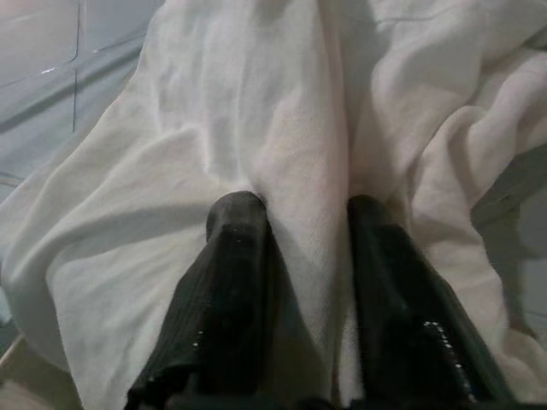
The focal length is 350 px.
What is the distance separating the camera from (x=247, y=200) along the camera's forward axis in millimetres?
85

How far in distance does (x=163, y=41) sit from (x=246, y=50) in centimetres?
6.1

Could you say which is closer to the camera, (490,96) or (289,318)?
(289,318)

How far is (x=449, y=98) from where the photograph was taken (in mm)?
105

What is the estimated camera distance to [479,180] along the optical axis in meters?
0.099

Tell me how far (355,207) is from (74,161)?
10.6 centimetres

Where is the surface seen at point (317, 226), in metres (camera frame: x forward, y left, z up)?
(0.076, -0.009, -0.006)

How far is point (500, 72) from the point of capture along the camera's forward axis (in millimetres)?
109

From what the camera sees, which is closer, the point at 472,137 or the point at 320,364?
the point at 320,364

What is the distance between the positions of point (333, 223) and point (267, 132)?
0.030 m

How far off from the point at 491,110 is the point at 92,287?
0.430 feet

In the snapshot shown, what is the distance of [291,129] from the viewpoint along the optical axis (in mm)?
87

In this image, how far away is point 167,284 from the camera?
9.5 cm

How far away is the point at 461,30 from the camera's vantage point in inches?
4.12

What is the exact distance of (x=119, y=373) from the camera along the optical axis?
0.089 metres

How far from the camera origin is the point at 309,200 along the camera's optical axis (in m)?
0.079

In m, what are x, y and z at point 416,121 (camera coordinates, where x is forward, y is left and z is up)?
(0.100, -0.041, 0.023)

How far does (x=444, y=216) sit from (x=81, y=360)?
0.351 ft

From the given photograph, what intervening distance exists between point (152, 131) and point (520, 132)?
12.8 cm

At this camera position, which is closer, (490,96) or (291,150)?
(291,150)

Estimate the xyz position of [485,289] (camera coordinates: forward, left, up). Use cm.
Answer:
(8.7, -5.3, -2.2)
